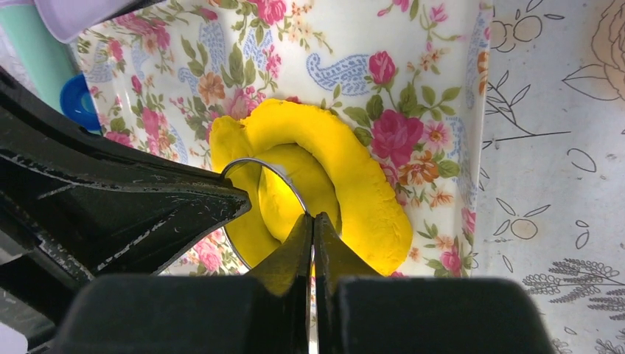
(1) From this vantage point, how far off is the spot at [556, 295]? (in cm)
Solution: Approximately 13.1 cm.
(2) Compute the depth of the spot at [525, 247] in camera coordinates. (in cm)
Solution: Approximately 13.1 cm.
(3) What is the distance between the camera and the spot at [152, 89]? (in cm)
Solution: Approximately 23.7 cm.
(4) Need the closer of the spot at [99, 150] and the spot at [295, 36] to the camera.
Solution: The spot at [99, 150].
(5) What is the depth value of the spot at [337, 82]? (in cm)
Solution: Approximately 15.0 cm.
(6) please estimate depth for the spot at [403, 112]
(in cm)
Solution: Approximately 13.7 cm.
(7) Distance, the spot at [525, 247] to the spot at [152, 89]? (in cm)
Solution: Approximately 25.3 cm.
